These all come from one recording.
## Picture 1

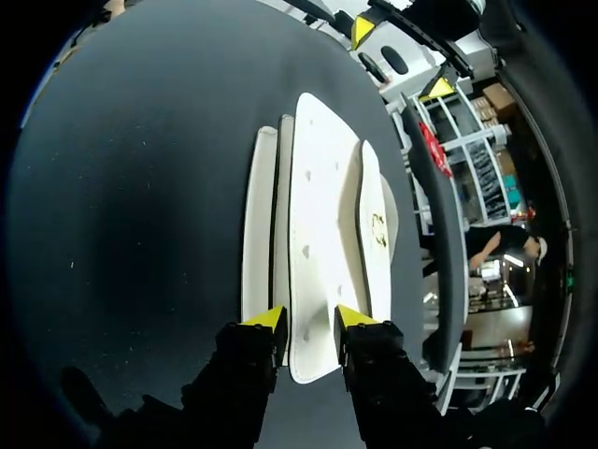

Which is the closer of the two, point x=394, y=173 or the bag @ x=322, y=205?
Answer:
The closer one is the bag @ x=322, y=205.
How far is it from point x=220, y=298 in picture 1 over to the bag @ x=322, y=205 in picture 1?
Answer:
Somewhere around 3.7 inches.
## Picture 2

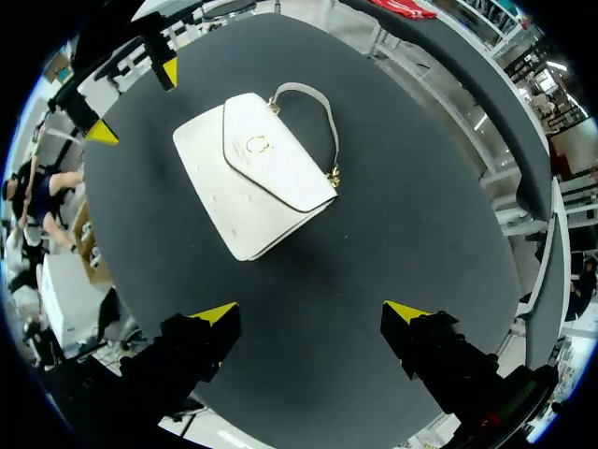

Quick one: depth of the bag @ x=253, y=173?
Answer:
Looks like 7.7 inches.
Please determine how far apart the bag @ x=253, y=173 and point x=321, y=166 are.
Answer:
It comes to 4.2 inches.
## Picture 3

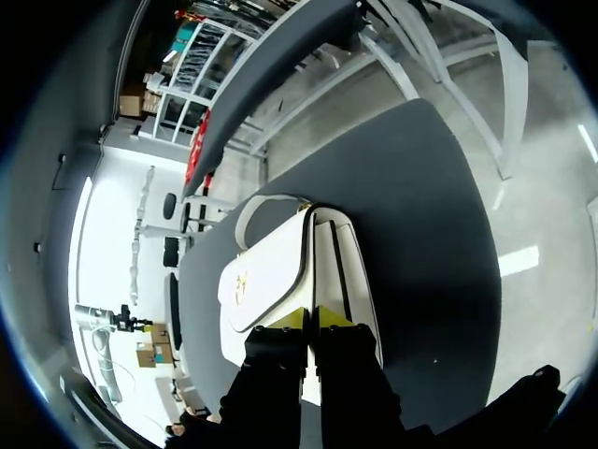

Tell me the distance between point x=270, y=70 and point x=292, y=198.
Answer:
Straight line: 23.1 inches.
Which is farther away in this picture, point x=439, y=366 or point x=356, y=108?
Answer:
That would be point x=356, y=108.
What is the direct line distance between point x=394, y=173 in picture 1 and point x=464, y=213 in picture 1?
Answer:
That's roughly 114.1 inches.
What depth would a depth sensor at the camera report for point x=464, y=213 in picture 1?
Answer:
Its depth is about 90.8 inches.
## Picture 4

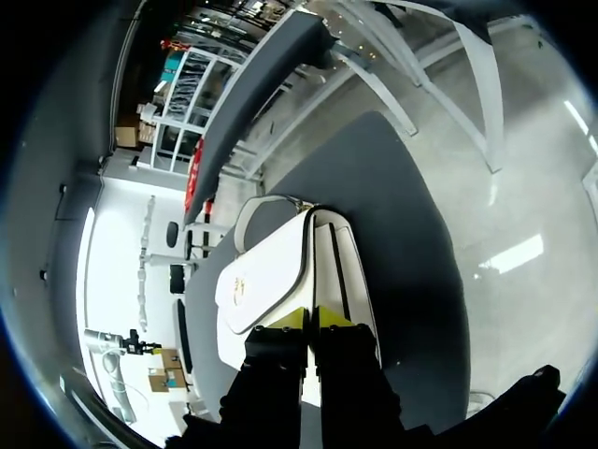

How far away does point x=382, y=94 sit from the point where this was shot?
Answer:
Around 25.5 inches.
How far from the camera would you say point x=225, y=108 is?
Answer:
Estimated at 36.2 inches.
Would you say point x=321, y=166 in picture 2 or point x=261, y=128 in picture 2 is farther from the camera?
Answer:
Point x=321, y=166 in picture 2, I'd say.
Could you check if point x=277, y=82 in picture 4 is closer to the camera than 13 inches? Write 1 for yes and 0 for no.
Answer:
0
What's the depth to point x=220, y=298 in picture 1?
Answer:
About 4.8 inches from the camera.
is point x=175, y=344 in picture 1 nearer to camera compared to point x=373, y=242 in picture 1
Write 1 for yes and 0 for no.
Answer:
1
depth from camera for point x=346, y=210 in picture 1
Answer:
Around 5.4 inches.
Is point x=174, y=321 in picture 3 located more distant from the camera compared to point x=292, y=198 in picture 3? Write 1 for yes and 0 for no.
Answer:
1
